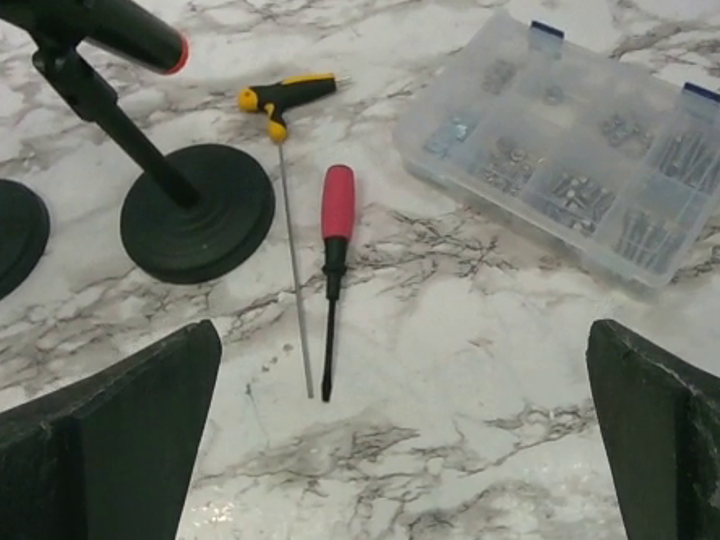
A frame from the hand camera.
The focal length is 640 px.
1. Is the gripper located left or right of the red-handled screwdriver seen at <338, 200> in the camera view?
Right.
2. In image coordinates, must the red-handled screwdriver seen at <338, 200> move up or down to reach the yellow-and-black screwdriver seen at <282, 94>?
Up.
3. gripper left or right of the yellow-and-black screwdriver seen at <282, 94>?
Right.
